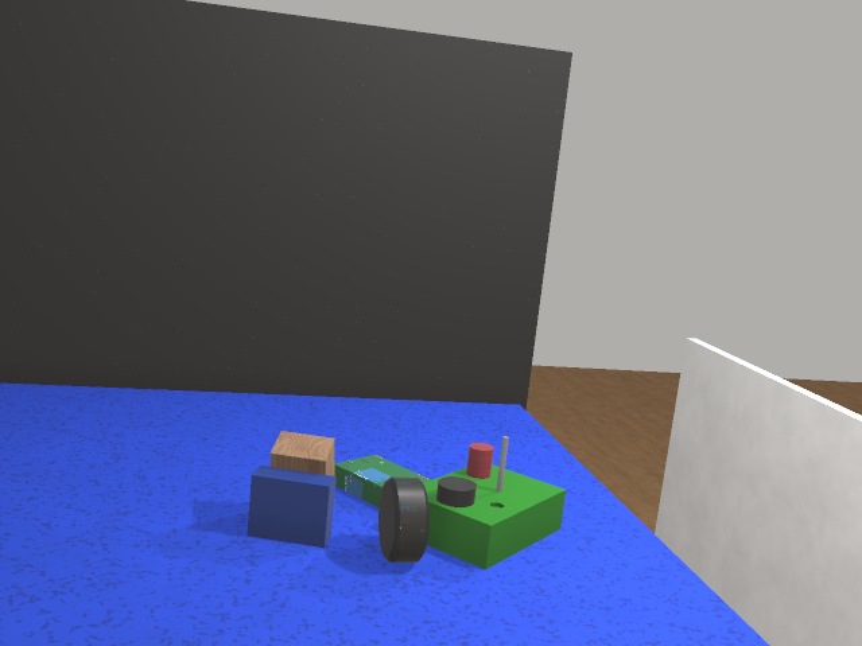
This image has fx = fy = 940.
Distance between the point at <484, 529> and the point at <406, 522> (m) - 0.09 meters
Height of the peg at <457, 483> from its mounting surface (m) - 0.02 meters
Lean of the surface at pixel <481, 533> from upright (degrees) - 0 degrees
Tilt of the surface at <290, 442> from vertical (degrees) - 71 degrees
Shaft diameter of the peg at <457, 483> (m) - 0.04 meters
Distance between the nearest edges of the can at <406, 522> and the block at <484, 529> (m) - 0.01 meters
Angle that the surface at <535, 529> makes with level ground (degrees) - 90 degrees
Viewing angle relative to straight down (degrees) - 79 degrees
